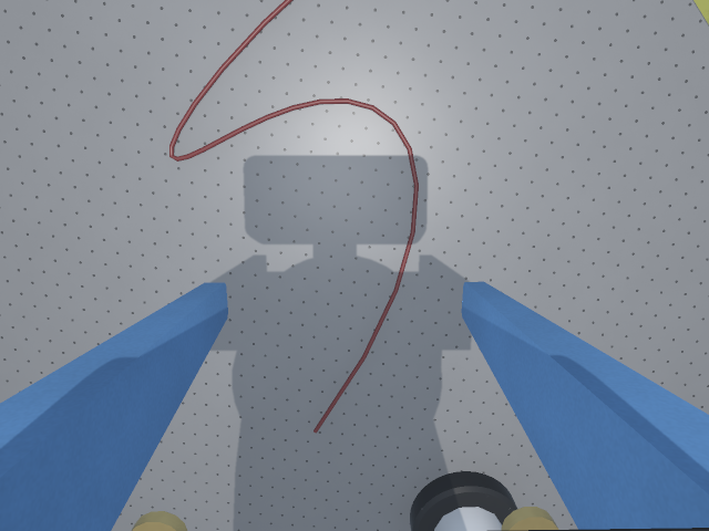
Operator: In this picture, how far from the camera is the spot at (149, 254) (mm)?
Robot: The spot at (149, 254) sits about 327mm away.
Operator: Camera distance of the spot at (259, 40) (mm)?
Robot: Looks like 293mm.
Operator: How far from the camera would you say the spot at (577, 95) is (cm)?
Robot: Looks like 30cm.
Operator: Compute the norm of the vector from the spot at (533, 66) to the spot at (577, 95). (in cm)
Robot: Just about 4cm.
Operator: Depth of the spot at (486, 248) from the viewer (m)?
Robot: Close to 0.33m.
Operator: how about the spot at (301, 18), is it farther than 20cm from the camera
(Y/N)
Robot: Y
